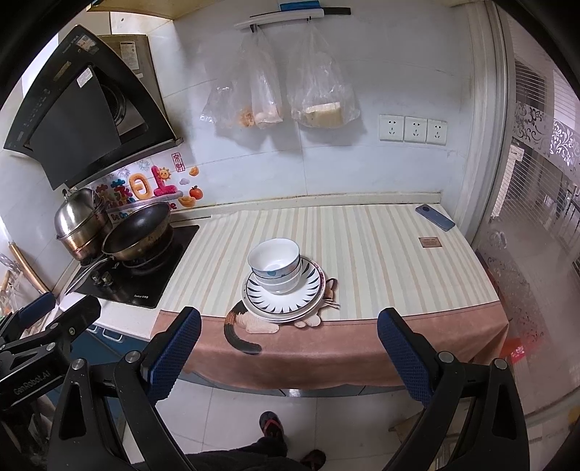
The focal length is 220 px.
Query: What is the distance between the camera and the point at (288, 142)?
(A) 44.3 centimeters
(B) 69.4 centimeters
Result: (B) 69.4 centimeters
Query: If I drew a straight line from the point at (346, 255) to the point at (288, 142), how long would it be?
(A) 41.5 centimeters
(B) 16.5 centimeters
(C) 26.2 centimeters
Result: (A) 41.5 centimeters
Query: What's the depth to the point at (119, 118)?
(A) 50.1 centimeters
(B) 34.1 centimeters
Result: (A) 50.1 centimeters
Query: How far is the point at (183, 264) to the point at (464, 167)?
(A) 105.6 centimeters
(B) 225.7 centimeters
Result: (A) 105.6 centimeters
